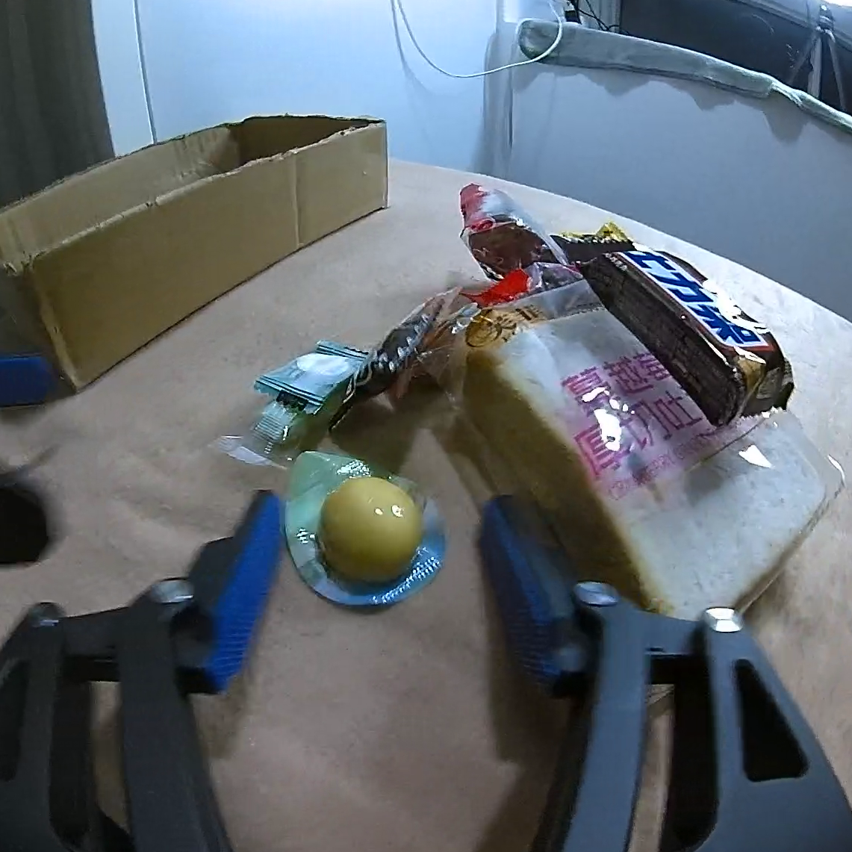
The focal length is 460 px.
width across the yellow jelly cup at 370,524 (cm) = 2.6
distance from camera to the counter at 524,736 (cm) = 7.8
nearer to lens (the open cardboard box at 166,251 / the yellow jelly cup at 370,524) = yellow jelly cup
